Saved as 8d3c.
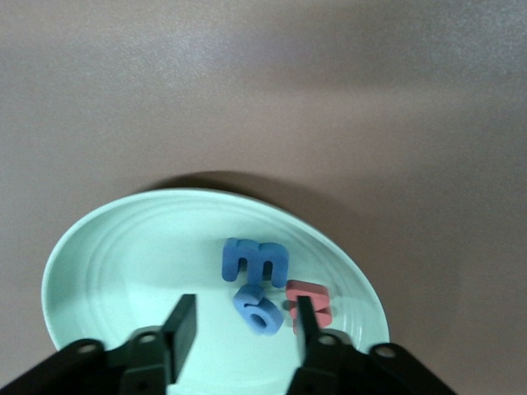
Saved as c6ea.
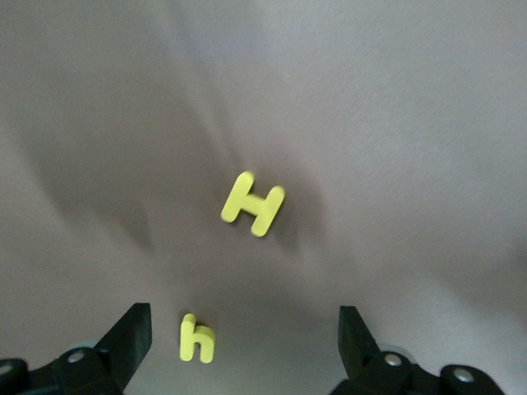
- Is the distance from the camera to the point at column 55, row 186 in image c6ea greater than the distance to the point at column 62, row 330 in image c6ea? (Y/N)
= N.
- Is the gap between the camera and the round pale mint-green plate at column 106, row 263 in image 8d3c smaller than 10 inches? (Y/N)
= Y.
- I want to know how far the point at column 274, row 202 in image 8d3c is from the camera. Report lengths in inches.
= 6.6
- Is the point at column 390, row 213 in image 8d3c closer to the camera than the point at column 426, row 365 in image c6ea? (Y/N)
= Y.
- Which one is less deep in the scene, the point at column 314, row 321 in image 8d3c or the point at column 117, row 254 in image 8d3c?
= point at column 314, row 321 in image 8d3c
